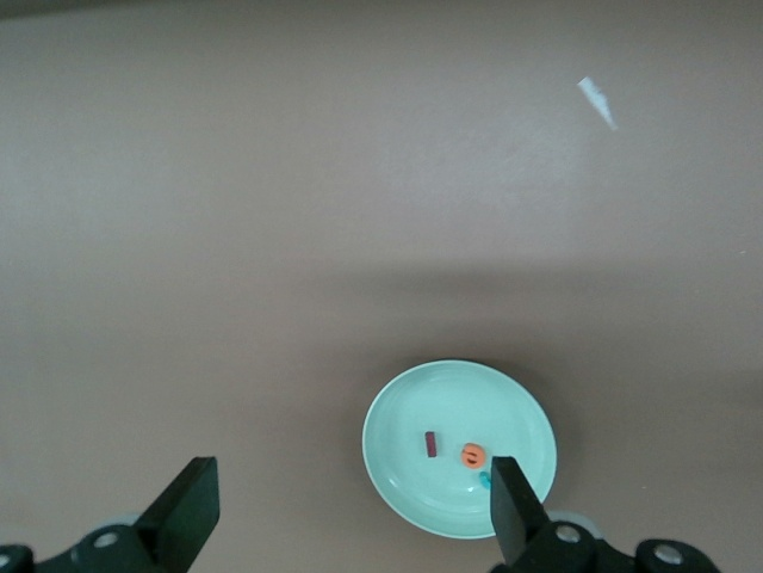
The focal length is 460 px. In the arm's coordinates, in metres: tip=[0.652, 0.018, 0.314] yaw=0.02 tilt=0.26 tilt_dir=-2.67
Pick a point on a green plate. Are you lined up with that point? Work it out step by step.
Green plate: pixel (405, 413)
Going straight down, the gripper lands at: (449, 290)
Error right in the picture ≈ -0.045 m
Error up in the picture ≈ -0.135 m
Picture right, in the arm's axes = (cos(yaw), sin(yaw)) = (cos(0.02), sin(0.02)) = (1.000, 0.020)
Picture up, in the arm's axes = (-sin(yaw), cos(yaw)) = (-0.020, 1.000)
Move = error right * picture right + error up * picture up = -0.045 * (1.000, 0.020) + (-0.135) * (-0.020, 1.000) = (-0.042, -0.136) m
New position = tip + move = (0.652, 0.018) + (-0.042, -0.136) = (0.610, -0.118) m
Length of the move = sqrt((-0.042)^2 + (-0.136)^2) = 0.142 m
Lined up (within 0.02 m)? 0.142 >= 0.02, so no
